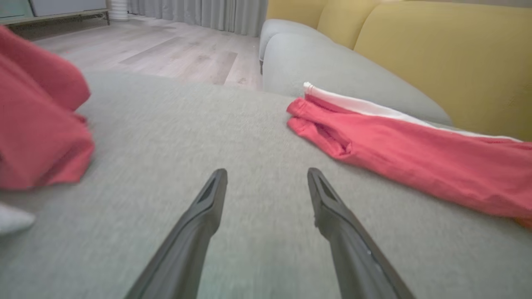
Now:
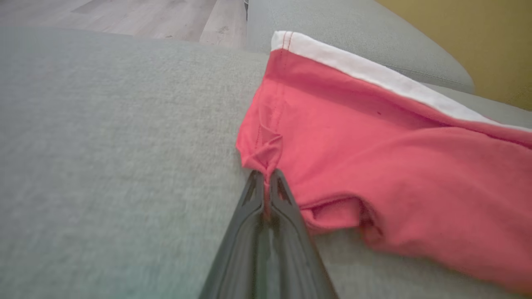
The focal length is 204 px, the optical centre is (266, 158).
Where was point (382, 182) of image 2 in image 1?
[353, 146]
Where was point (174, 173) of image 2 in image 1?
[252, 142]
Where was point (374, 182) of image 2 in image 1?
[349, 146]
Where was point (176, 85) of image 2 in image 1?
[241, 108]
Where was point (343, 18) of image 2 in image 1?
[340, 73]
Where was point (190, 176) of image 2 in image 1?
[260, 144]
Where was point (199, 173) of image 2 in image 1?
[264, 143]
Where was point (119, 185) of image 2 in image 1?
[229, 144]
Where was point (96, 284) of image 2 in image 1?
[230, 174]
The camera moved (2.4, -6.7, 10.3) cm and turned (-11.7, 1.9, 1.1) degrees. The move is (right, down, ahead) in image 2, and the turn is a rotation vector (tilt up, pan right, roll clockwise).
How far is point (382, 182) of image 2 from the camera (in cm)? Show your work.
In image 1: (353, 146)
Lens distortion: small
Without the rotation = (353, 146) rotated by (11.7, -1.9, -1.1) degrees = (347, 102)
Disparity in y = 102 − 182 = -80 px
Pixels from centre = 102 − 158 = -56 px
Depth = (focal length × move down − pixels from centre × move ahead) ÷ disparity = (204 × (-6.7) − (-56) × 10.3) ÷ (-80) = (-1366.8 − (-576.8)) ÷ (-80) = -790 ÷ (-80) = 9.9 cm
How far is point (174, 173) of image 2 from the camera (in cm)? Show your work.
In image 1: (252, 142)
Lens distortion: small
Without the rotation = (252, 142) rotated by (11.7, -1.9, -1.1) degrees = (244, 99)
Disparity in y = 99 − 173 = -74 px
Pixels from centre = 99 − 158 = -59 px
Depth = (focal length × move down − pixels from centre × move ahead) ÷ disparity = (204 × (-6.7) − (-59) × 10.3) ÷ (-74) = (-1366.8 − (-607.7)) ÷ (-74) = -759.1 ÷ (-74) = 10.3 cm
